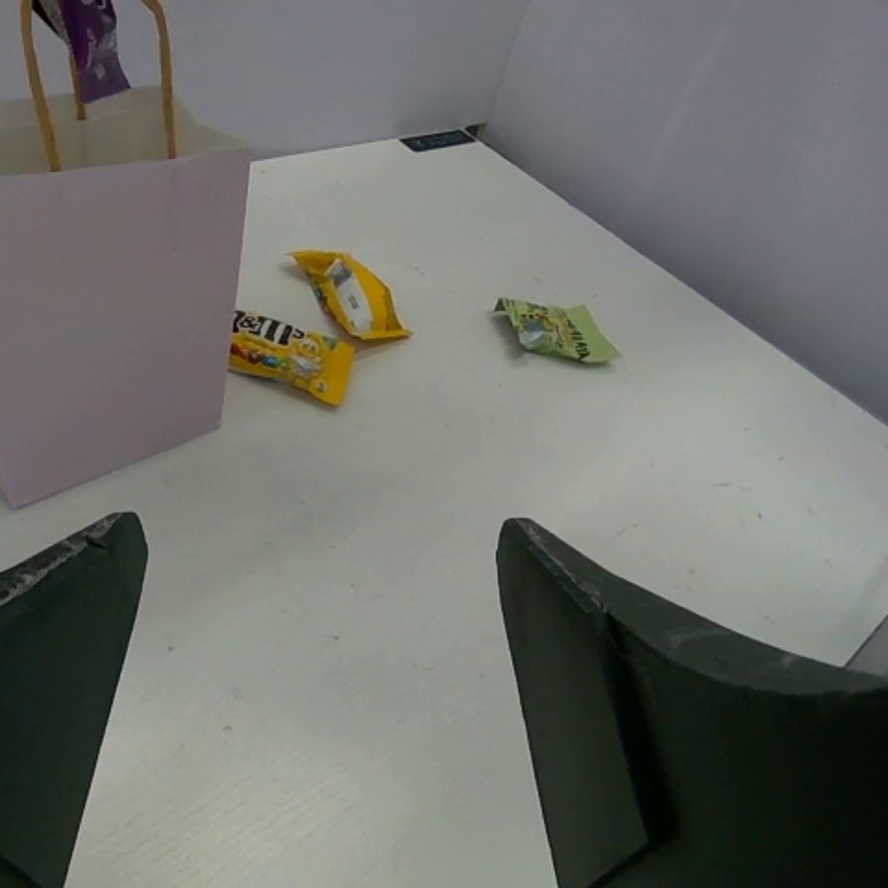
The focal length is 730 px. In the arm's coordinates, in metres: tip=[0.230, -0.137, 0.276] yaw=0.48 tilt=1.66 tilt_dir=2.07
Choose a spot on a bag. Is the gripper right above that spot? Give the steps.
Bag: pixel (74, 230)
Where the gripper would land: (224, 876)
Error right in the picture ~ -0.112 m
Error up in the picture ~ 0.220 m
Picture right, in the arm's axes = (cos(yaw), sin(yaw)) = (cos(0.48), sin(0.48)) = (0.887, 0.462)
Picture up, in the arm's axes = (-sin(yaw), cos(yaw)) = (-0.462, 0.887)
Move = error right * picture right + error up * picture up = -0.112 * (0.887, 0.462) + 0.220 * (-0.462, 0.887) = (-0.201, 0.143) m
Goal = tip + move = (0.230, -0.137) + (-0.201, 0.143) = (0.029, 0.006) m
Distance to move = sqrt((-0.201)**2 + 0.143**2) = 0.247 m
Lined up (within 0.02 m)? 0.247 >= 0.02, so no
